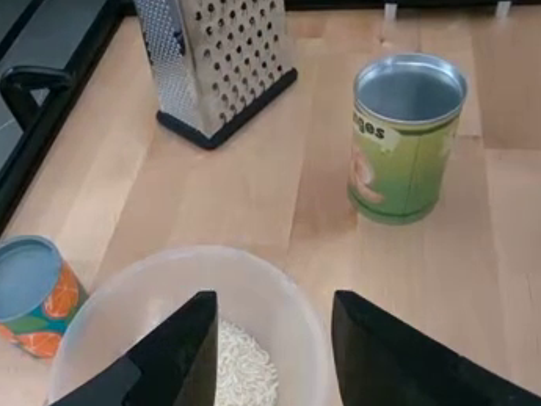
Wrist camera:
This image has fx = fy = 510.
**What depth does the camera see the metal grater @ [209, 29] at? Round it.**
~39 centimetres

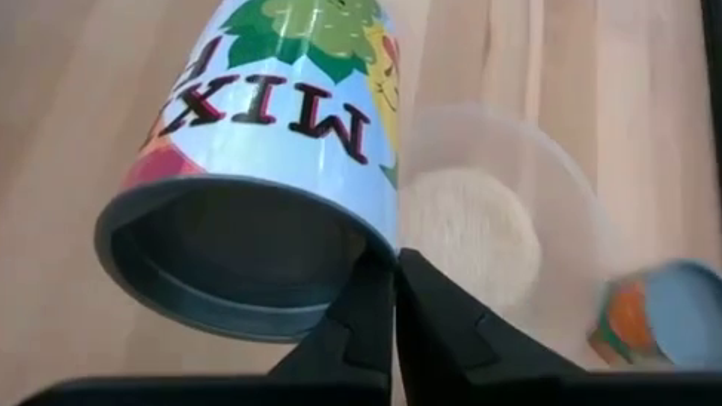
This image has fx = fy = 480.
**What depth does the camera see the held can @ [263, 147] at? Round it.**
~9 centimetres

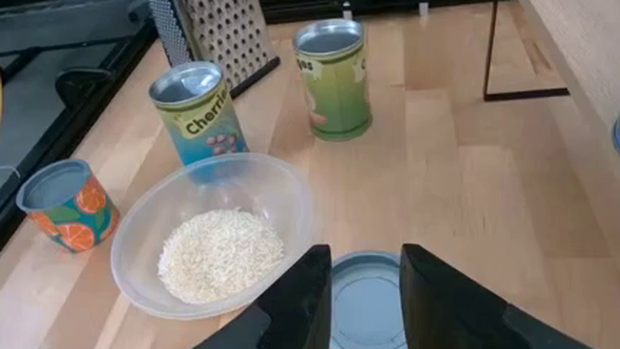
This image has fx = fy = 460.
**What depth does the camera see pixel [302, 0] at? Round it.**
~71 centimetres

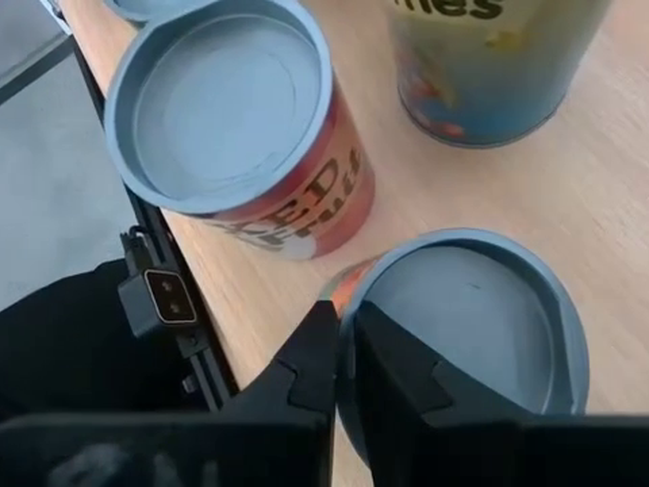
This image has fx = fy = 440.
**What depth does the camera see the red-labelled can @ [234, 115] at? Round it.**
~11 centimetres

